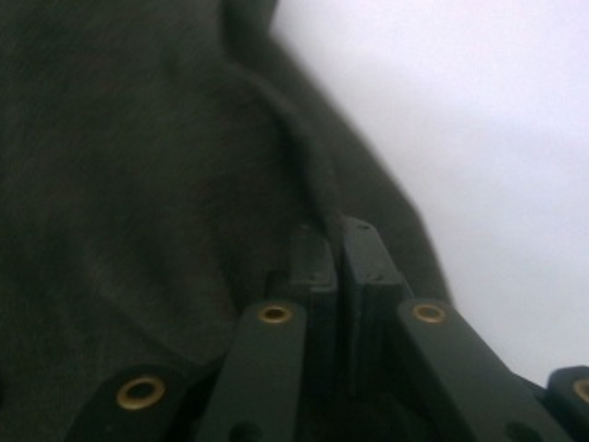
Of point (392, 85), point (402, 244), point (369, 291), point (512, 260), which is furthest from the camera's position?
point (392, 85)

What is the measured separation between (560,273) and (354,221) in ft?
0.379

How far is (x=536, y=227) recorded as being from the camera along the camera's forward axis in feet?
0.589

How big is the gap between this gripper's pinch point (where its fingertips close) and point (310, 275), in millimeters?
31

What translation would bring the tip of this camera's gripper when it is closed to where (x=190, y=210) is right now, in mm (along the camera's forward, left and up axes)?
(37, 47, 10)

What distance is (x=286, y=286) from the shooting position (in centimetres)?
8.3

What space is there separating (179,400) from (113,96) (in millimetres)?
144

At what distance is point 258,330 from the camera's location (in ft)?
0.216

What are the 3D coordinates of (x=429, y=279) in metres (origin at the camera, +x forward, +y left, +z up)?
(0.135, -0.046, -0.020)

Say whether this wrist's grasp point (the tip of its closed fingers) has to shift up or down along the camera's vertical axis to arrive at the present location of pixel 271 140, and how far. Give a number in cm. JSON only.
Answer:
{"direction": "up", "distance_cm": 3.7}

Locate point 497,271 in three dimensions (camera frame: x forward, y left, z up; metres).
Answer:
(0.173, -0.088, -0.022)

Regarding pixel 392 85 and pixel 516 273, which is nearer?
pixel 516 273

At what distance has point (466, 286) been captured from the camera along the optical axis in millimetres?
171

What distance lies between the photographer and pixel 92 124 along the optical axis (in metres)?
0.162

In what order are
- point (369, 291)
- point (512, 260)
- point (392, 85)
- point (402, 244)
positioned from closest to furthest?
1. point (369, 291)
2. point (402, 244)
3. point (512, 260)
4. point (392, 85)

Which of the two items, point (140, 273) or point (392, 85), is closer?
point (140, 273)

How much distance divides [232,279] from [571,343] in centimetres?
13.8

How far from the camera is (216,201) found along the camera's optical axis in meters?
0.151

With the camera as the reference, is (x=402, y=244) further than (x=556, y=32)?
No

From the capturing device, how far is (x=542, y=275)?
171 millimetres

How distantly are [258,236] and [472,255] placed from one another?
0.097 meters

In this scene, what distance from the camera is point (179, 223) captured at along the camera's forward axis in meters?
0.148

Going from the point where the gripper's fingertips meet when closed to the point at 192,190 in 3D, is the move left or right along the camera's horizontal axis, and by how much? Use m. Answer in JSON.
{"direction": "left", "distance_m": 0.047}

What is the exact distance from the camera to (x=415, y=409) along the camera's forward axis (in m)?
0.065

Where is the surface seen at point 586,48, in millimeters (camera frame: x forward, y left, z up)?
(215, -158, 93)

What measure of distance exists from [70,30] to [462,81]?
0.186 meters

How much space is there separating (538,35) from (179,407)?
0.844 feet
